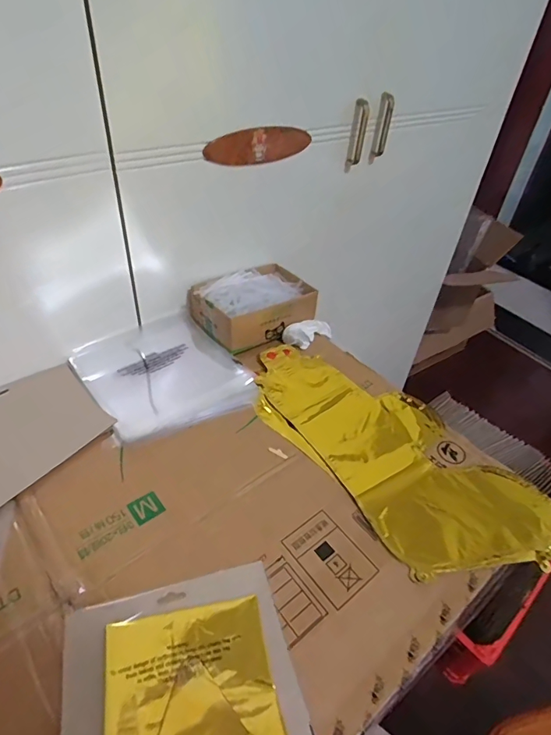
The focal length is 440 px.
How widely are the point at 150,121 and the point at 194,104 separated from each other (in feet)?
0.204

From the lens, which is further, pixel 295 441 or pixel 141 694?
pixel 295 441

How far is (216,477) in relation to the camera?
0.544m

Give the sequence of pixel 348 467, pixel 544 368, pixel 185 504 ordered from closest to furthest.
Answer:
pixel 185 504
pixel 348 467
pixel 544 368

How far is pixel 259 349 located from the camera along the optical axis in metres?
0.740

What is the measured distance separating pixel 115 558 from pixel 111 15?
60.6cm

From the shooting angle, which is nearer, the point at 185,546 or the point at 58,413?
the point at 185,546

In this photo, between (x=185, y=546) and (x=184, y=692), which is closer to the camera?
(x=184, y=692)

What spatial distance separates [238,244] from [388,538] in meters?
1.022

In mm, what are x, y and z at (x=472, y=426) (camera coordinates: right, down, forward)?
(471, 141, 1045)

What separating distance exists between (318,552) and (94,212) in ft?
1.716

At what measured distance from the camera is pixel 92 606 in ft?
1.377

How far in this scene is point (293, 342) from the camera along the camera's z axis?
0.750 meters

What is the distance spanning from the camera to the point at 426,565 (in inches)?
19.05

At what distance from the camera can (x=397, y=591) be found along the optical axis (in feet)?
1.512

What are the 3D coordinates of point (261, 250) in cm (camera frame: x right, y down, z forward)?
(-4.2, -34.9, 131.6)

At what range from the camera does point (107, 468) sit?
54.4 cm

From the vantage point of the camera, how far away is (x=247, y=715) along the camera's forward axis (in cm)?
35.8

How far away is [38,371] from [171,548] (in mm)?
356

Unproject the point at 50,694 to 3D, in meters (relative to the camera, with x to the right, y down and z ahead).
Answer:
(-0.192, 0.279, 0.368)

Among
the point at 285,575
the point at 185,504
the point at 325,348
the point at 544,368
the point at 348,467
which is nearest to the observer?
the point at 285,575

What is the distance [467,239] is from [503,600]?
4.483ft

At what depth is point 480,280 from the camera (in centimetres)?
183.8
